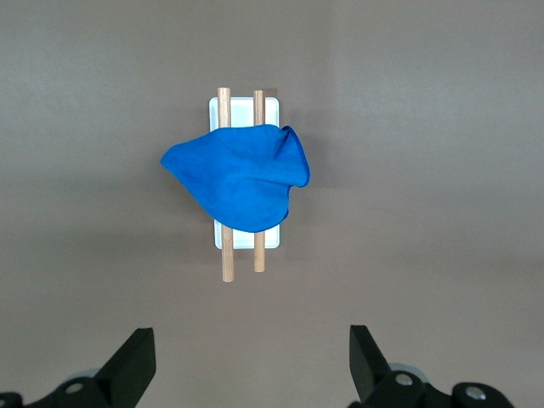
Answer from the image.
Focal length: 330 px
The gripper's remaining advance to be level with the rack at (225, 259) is 25.4 cm.
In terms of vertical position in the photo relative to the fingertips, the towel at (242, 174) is further up.
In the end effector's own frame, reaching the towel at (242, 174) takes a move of 2.6 cm to the left, 8.1 cm up and 21.7 cm forward.
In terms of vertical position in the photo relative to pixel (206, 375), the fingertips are further up.
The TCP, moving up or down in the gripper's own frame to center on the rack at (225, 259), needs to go 2.6 cm down.
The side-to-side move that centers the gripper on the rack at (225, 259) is 5.2 cm to the left.
